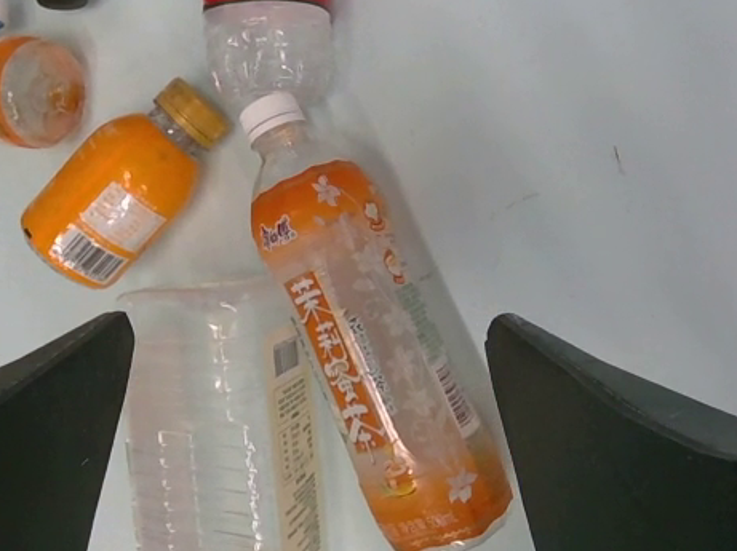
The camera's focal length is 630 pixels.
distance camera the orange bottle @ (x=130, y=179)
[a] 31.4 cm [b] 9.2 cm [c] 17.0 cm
a
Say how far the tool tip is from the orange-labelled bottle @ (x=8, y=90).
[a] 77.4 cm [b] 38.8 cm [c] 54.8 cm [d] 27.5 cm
d
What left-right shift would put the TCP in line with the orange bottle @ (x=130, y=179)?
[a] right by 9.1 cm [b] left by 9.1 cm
b
